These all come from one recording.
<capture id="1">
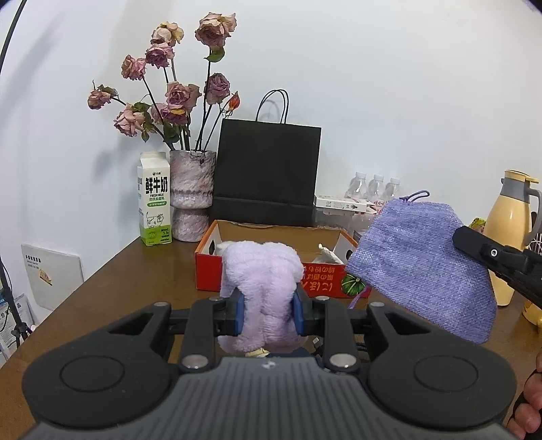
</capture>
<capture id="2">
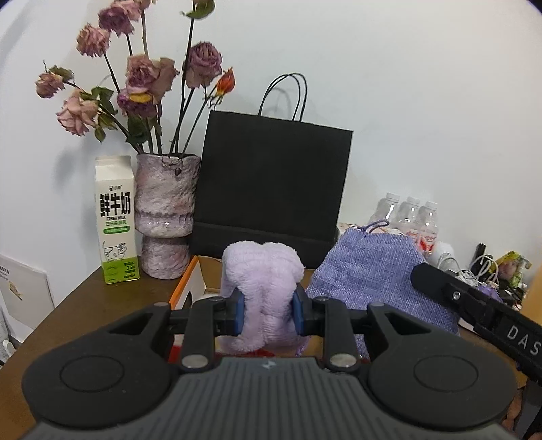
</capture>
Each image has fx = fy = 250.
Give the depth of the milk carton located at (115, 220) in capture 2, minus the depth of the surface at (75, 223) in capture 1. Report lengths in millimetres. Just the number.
-354
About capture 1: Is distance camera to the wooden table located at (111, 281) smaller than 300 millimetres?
Nope.
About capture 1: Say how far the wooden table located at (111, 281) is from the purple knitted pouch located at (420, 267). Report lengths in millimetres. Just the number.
486
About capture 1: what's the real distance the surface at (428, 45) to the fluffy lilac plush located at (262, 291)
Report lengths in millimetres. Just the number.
1022
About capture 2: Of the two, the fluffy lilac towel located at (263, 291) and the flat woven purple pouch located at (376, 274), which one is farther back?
flat woven purple pouch
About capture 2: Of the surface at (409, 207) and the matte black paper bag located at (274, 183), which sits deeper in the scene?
surface at (409, 207)
